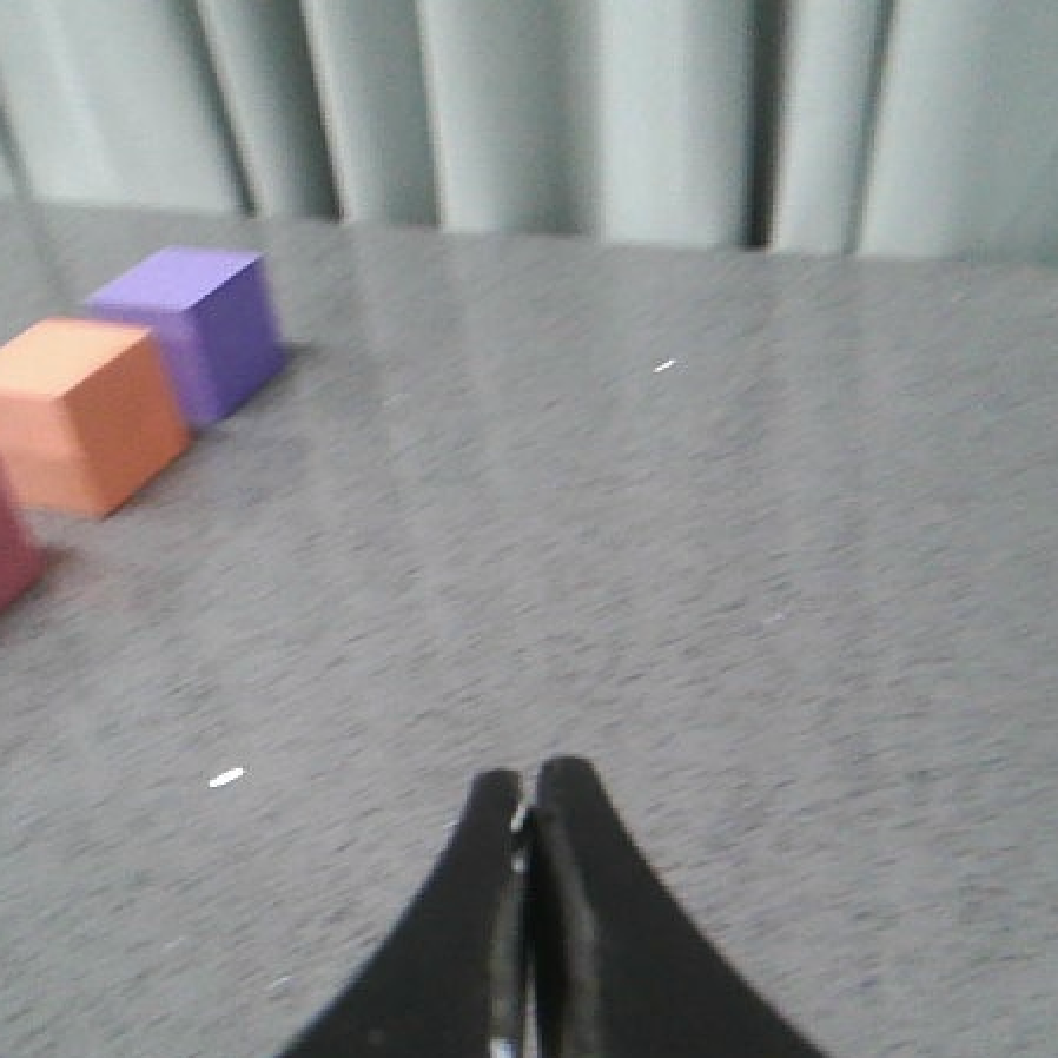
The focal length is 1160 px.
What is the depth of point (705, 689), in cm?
37.7
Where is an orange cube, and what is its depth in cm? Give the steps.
Position in the image: (74, 399)
Opposite edges: (25, 333), (132, 494)
Size in the image = √((132 − 25)² + (494 − 333)²) = 193 px
Physical size ≈ 8.6 cm
Depth = focal length × physical size / size in the image = 1160 × 8.6 / 193 = 51.7 cm
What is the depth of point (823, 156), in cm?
60.7
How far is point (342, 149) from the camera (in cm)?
75.0
